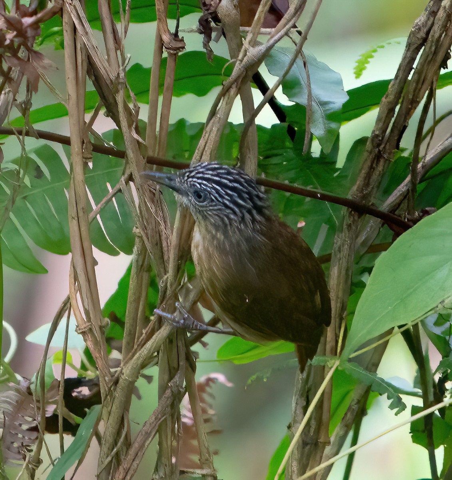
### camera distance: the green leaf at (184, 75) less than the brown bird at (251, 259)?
no

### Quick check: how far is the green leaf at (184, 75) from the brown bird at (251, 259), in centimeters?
15.2 cm

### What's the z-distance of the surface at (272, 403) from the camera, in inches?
17.6 in

